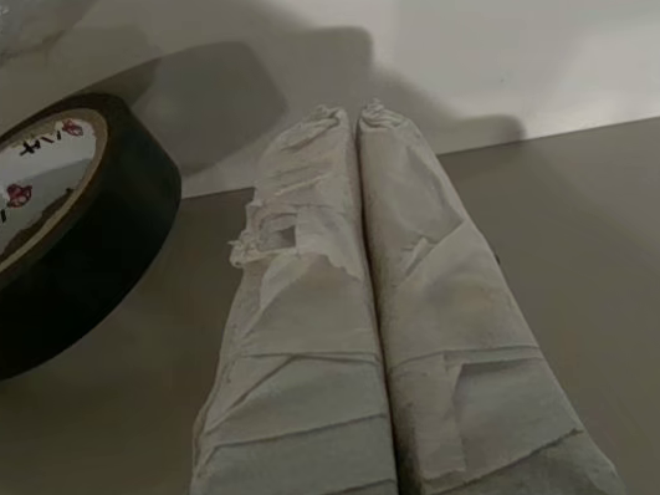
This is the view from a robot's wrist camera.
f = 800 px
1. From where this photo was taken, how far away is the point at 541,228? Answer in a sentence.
In this image, the depth of the point at 541,228 is roughly 21.5 cm.
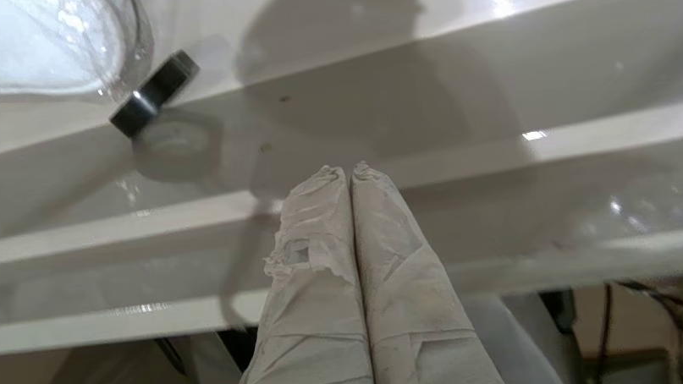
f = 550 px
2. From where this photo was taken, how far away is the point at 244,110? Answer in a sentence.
In this image, the depth of the point at 244,110 is roughly 35.1 cm.
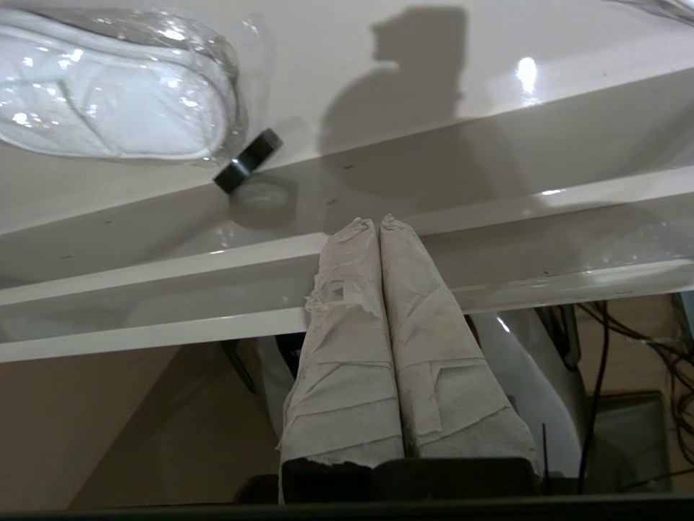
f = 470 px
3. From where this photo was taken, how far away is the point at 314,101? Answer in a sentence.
In this image, the depth of the point at 314,101 is roughly 37.7 cm.
